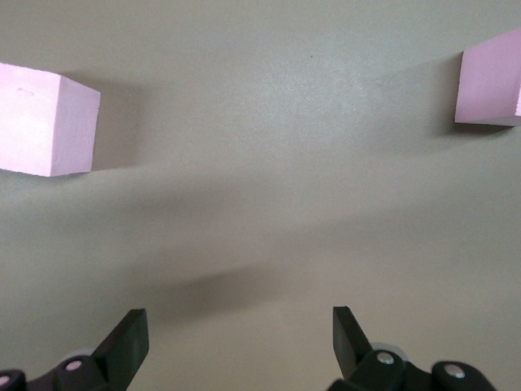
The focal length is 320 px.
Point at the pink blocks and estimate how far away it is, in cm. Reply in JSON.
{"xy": [45, 121], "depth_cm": 18.9}
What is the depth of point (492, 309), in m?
0.300
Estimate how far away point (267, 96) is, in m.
0.254
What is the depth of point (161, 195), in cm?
25.9
